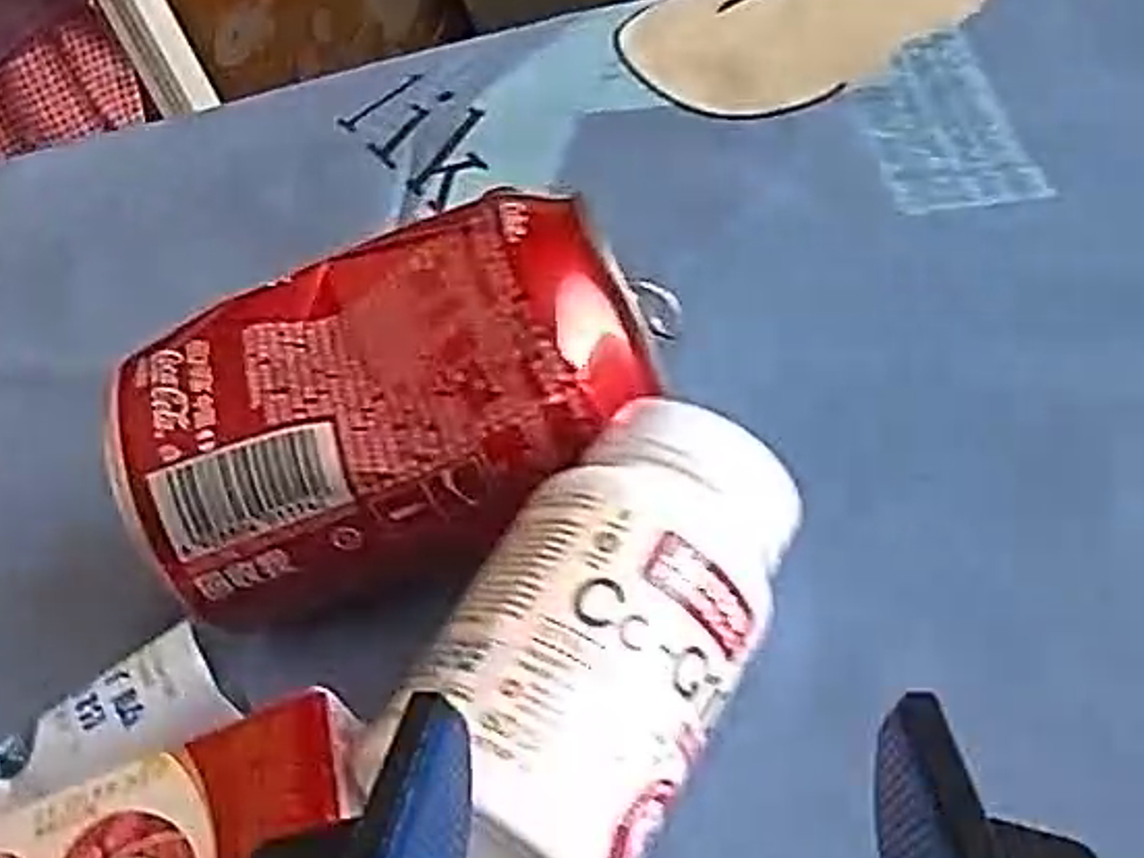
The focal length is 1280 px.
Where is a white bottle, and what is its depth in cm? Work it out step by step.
Pixel: (606, 628)
Edge pixels: (473, 580), (717, 714)
Size in the image = √((717 − 473)² + (714 − 580)²) = 278 px
Physical size ≈ 4.5 cm
Distance = focal length × physical size / size in the image = 1280 × 4.5 / 278 = 20.7 cm
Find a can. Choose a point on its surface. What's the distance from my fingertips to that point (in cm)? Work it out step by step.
Where the fingertips would meet: pixel (678, 769), depth ≈ 12.9 cm
Can: pixel (353, 421), depth ≈ 24.4 cm
Forward = object depth − fingertip depth = 24.4 − 12.9 = 11.5 cm
Right of the fingertips ≈ -6.3 cm
Down from the fingertips ≈ -3.6 cm
Straight-line distance = √(forward² + right² + down²) = √(11.5² + (-6.3)² + (-3.6)²) = 13.6 cm
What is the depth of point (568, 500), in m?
0.212
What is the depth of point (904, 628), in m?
0.229
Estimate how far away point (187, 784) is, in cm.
20.2
